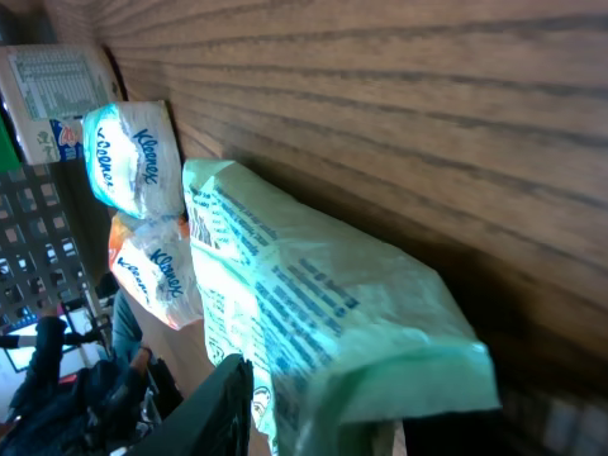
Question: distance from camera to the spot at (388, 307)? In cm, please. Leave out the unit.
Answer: 6.7

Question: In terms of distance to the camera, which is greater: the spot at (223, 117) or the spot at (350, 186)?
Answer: spot at (223, 117)

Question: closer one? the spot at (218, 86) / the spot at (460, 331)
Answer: spot at (460, 331)

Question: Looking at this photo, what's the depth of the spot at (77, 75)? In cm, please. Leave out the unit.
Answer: 24.1

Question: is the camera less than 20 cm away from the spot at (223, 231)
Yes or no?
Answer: yes

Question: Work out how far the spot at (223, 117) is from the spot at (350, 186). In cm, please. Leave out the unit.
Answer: 6.8

